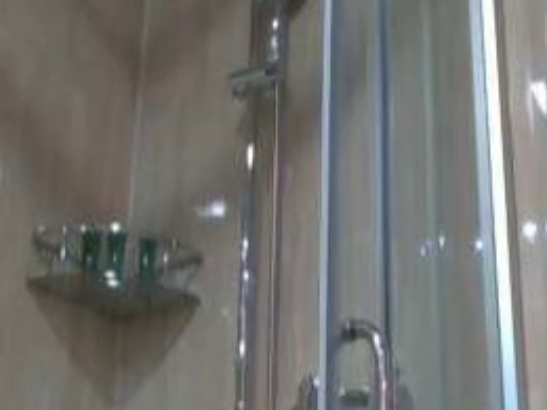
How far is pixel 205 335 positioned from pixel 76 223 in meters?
0.318

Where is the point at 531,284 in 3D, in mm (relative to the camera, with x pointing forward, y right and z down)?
(1016, 400, 90)

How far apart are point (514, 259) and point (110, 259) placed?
791 mm

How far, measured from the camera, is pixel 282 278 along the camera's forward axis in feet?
4.300

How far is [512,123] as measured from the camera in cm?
111.4

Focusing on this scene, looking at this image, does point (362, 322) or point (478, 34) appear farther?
point (478, 34)

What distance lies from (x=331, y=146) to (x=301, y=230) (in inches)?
24.84

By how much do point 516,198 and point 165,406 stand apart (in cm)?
74.7

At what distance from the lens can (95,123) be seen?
158.6 cm

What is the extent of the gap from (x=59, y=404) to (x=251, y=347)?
1.223ft

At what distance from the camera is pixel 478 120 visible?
3.632 feet

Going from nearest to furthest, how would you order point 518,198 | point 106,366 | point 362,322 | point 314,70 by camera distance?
point 362,322 → point 518,198 → point 314,70 → point 106,366

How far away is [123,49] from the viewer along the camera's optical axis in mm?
1682

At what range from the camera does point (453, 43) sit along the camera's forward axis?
3.718 feet

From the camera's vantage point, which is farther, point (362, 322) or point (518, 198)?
point (518, 198)

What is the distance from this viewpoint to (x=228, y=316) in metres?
1.366

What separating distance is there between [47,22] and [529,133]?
3.211ft

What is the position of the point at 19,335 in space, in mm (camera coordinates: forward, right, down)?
(1358, -442, 181)

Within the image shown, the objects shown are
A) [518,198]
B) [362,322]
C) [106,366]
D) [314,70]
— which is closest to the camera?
[362,322]

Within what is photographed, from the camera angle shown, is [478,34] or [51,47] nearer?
[478,34]

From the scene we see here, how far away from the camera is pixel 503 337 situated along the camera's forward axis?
97.5 cm

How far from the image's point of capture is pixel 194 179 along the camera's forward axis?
1.513 meters

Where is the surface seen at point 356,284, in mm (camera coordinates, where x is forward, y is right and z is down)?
(713, 86, 61)
